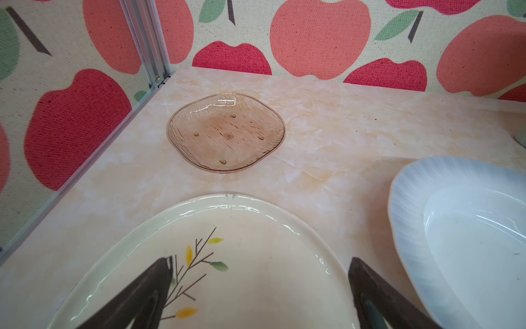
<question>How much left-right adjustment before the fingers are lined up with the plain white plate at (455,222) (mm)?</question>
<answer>206 millimeters to the right</answer>
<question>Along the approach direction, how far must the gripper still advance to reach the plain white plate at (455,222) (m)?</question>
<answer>0.083 meters</answer>
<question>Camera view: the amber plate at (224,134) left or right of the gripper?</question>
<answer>left</answer>
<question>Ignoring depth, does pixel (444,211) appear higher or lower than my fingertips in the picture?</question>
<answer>higher</answer>
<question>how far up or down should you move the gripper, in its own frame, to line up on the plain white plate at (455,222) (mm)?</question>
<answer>53 millimeters down</answer>
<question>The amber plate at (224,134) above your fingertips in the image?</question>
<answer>yes</answer>
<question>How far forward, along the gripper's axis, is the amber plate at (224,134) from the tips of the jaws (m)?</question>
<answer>0.189 meters</answer>
